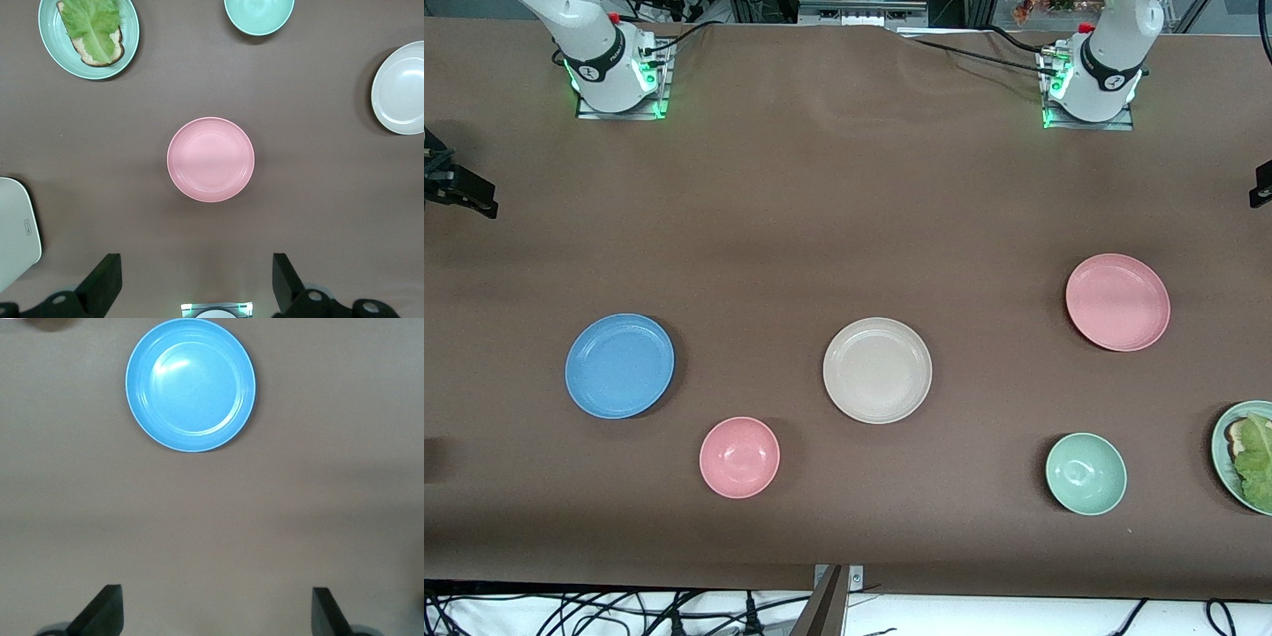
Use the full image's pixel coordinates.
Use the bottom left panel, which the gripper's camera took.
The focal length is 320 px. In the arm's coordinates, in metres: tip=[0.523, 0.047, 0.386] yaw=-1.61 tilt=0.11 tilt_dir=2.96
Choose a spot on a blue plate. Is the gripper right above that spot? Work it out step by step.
Blue plate: pixel (190, 385)
Where the gripper would land: (236, 462)
Gap right in the image: about -0.070 m
Gap up in the image: about 0.123 m
Image right, in the arm's axes = (cos(yaw), sin(yaw)) = (cos(-1.61), sin(-1.61)) = (-0.039, -0.999)
Image up, in the arm's axes = (-sin(yaw), cos(yaw)) = (0.999, -0.039)
Move = gap right * image right + gap up * image up = -0.070 * (-0.039, -0.999) + 0.123 * (0.999, -0.039) = (0.126, 0.065) m
Goal = tip + move = (0.523, 0.047) + (0.126, 0.065) = (0.649, 0.112) m
Distance to move = sqrt(0.126^2 + 0.065^2) = 0.142 m
Lined up (within 0.02 m)? 0.142 >= 0.02, so no
